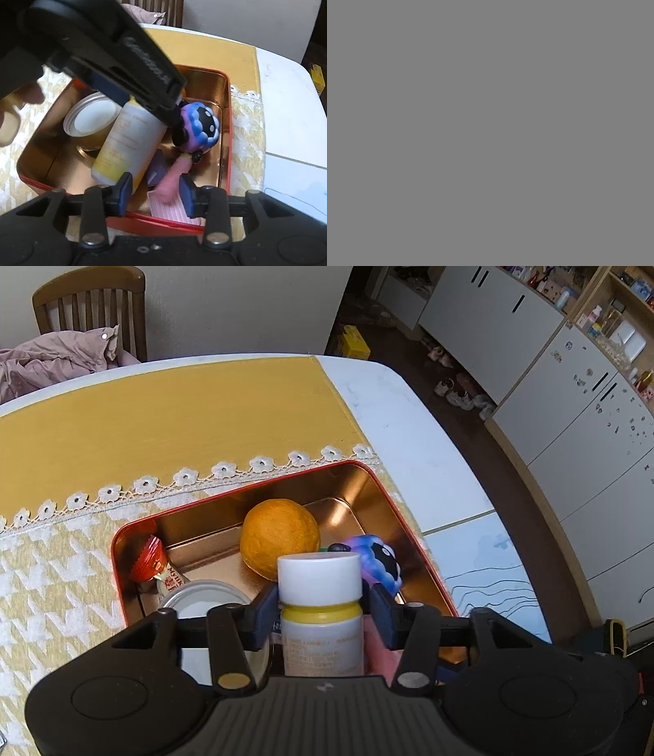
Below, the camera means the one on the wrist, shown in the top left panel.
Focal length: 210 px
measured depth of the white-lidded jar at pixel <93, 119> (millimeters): 221
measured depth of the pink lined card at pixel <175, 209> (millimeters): 187
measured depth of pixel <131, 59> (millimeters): 80
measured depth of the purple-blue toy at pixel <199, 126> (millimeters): 191
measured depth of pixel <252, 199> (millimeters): 80
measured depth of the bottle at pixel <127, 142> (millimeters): 171
